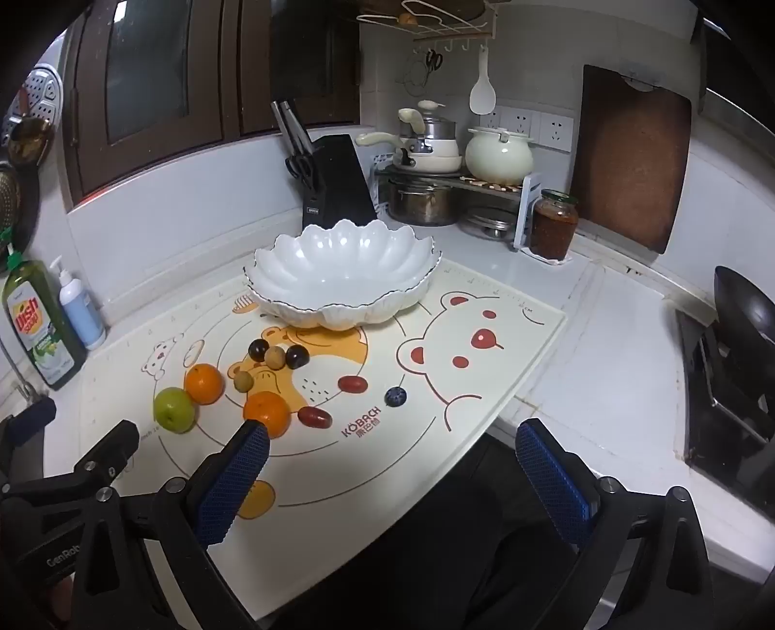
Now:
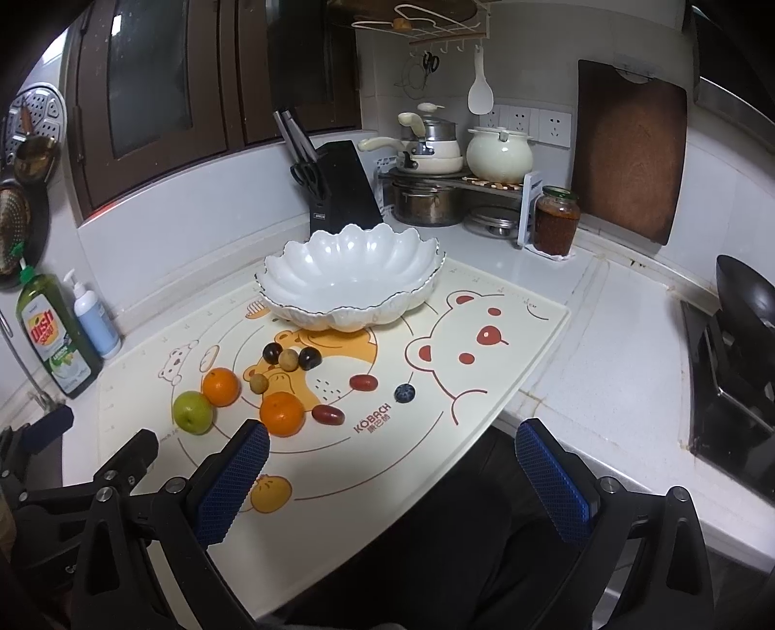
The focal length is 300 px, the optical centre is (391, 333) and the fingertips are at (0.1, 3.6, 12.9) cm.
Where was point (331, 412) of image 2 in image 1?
[318, 414]
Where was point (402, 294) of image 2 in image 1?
[396, 293]
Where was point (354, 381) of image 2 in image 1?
[343, 382]
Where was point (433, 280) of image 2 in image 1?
[428, 279]
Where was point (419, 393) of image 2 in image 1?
[411, 397]
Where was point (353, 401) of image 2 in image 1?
[341, 403]
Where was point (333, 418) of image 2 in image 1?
[320, 421]
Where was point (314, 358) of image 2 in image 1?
[302, 356]
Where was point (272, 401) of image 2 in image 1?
[257, 400]
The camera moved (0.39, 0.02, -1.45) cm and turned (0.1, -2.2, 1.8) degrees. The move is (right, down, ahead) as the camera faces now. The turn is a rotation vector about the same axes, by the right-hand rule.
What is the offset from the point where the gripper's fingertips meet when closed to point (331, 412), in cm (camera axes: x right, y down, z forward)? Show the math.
Same point in image 1: (318, 414)
Lens distortion: small
Without the rotation = (318, 414) rotated by (-0.1, 2.2, -1.8) degrees = (333, 416)
Parallax in y = 416 - 412 = 4 px, too small to triangulate
Depth by eye ≈ 28.4 cm
Right of the camera ≈ -5.9 cm
Down from the camera ≈ 7.8 cm
From the fingertips = (right, down, depth) - fingertips = (-5.9, 7.8, 28.4) - (0.1, 3.6, 12.9) = (-6.0, 4.2, 15.5) cm
If I closed now, would that point be between the fingertips? no
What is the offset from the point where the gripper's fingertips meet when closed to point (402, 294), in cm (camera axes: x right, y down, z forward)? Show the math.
Same point in image 1: (396, 293)
Lens distortion: small
Without the rotation = (396, 293) rotated by (-0.1, 2.2, -1.8) degrees = (406, 293)
Parallax in x = 406 - 402 = 4 px, too small to triangulate
Depth by eye ≈ 33.5 cm
Right of the camera = (x - centre x) × depth / focal length = (402 - 391) × 33.5 / 300 = 1.2 cm
Down from the camera = (y - centre y) × depth / focal length = (294 - 333) × 33.5 / 300 = -4.4 cm
From the fingertips = (right, down, depth) - fingertips = (1.2, -4.4, 33.5) - (0.1, 3.6, 12.9) = (1.1, -8.0, 20.6) cm
If I closed now, would that point be between the fingertips? no
